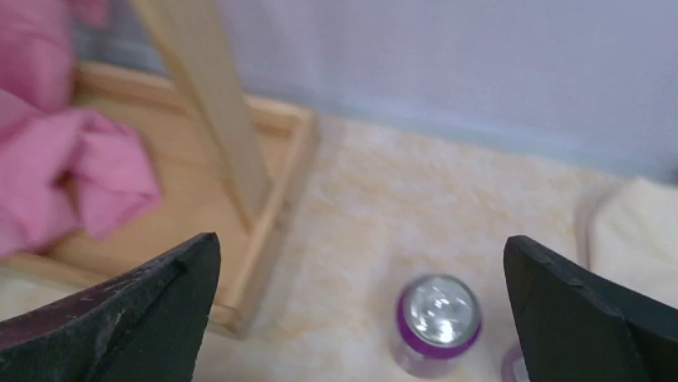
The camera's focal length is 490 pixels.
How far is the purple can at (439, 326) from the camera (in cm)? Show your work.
Real size ≈ 5.9 cm
Opposite edges: (397, 323), (480, 329)
Apparent size = √((480 − 397)² + (329 − 323)²) = 83 px
Depth = focal length × real size / apparent size = 490 × 5.9 / 83 = 34.8 cm
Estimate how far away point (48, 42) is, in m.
0.485
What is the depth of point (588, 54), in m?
0.476
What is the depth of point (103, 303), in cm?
9.2
